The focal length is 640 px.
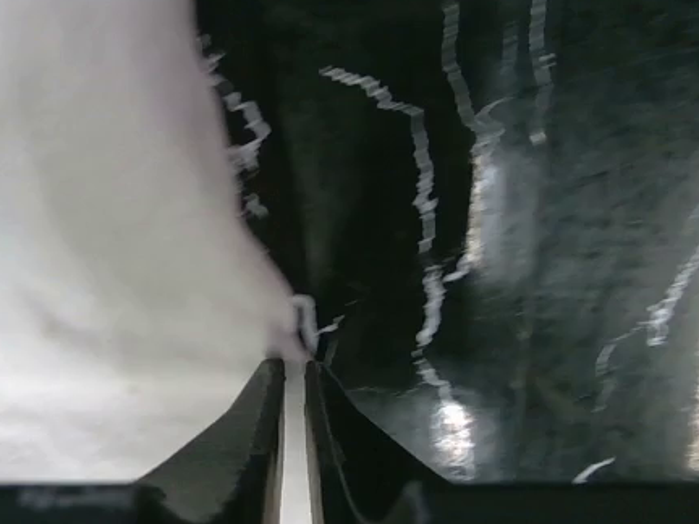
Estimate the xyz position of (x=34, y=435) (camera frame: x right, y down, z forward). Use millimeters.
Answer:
(-75, 41, 143)

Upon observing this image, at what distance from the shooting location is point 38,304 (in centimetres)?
13.5

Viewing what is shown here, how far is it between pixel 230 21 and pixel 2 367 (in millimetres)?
92

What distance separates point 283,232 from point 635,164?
0.074 meters

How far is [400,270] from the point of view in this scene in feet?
0.469

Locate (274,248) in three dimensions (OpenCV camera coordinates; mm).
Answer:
(-17, -3, 143)

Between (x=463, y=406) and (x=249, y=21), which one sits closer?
(x=249, y=21)

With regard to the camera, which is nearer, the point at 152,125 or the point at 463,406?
the point at 152,125

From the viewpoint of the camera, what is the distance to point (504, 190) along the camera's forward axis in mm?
137

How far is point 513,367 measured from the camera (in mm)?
148

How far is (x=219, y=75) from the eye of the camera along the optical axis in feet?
0.435

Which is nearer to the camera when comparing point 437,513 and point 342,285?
point 437,513

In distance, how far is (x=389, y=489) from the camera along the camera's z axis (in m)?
0.077

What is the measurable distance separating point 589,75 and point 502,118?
1.8cm

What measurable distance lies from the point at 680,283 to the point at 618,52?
0.165 ft

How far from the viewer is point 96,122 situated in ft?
0.417

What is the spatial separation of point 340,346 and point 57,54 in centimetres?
8.7

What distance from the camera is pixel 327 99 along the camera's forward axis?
133 millimetres

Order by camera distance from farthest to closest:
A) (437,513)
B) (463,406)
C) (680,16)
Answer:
(463,406), (680,16), (437,513)

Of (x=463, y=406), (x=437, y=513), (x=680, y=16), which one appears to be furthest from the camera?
(x=463, y=406)

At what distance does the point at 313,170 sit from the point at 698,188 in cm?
7.9

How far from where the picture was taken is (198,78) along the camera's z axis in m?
0.131

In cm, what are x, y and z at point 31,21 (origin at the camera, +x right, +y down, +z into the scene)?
(-6.2, -4.7, 12.0)
